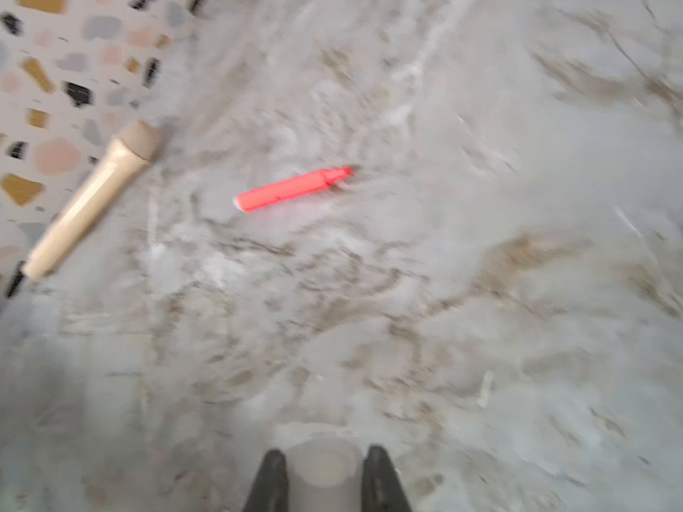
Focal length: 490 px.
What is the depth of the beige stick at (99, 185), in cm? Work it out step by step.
Real span ≈ 23.9 cm
Opposite edges: (22, 272), (152, 128)
Apparent span = √((152 − 22)² + (272 − 128)²) = 194 px
Distance from the camera = focal length × real span / apparent span = 490 × 23.9 / 194 = 60.4 cm
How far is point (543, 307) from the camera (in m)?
0.266
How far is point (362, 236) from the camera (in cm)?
36.1
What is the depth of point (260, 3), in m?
0.640
